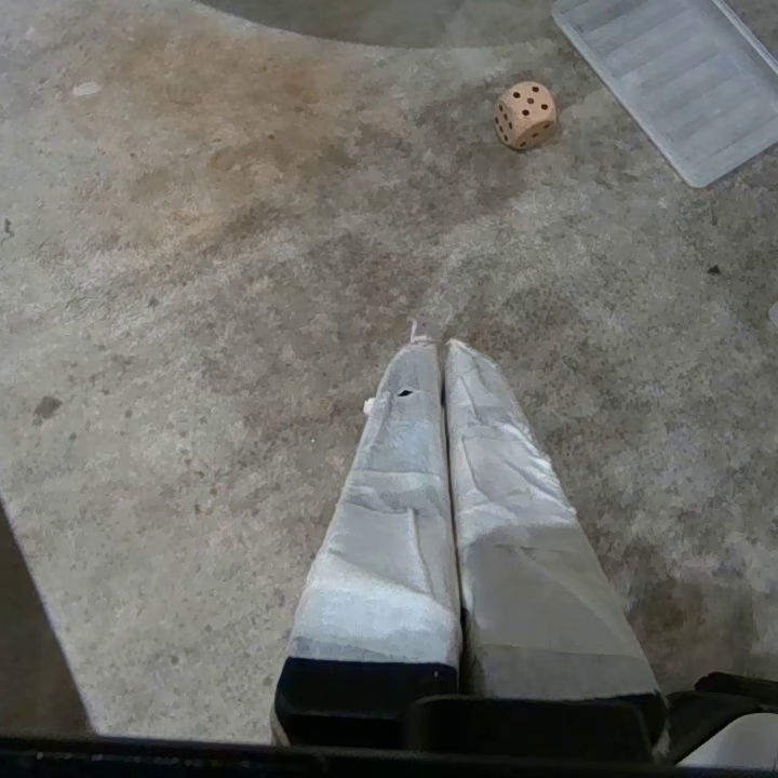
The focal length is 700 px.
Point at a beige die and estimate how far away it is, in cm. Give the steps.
Location: (524, 115)
Edge pixels: (526, 81), (526, 148)
Size in pixels = 148 - 81 = 67 px
True size ≈ 6.6 cm
Depth = focal length · true size / size in pixels = 700 · 6.6 / 67 = 69.0 cm
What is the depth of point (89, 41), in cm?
75.4
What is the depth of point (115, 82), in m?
0.74
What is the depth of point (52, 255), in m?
0.69
